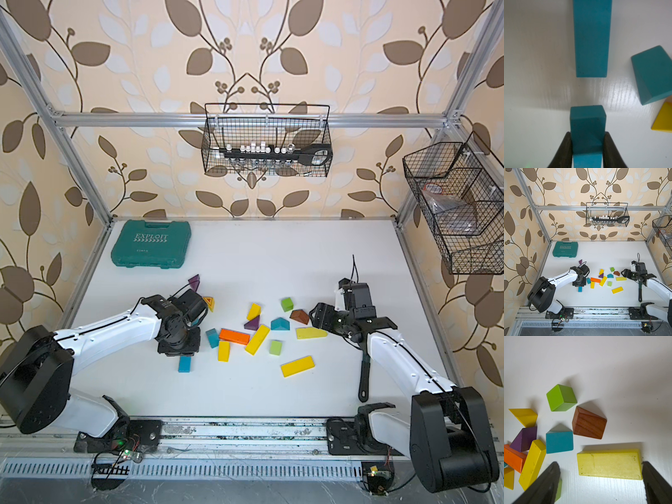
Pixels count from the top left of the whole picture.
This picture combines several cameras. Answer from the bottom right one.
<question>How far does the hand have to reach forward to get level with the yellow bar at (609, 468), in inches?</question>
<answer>1.3</answer>
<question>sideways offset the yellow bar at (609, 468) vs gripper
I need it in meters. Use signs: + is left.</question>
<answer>-0.014</answer>
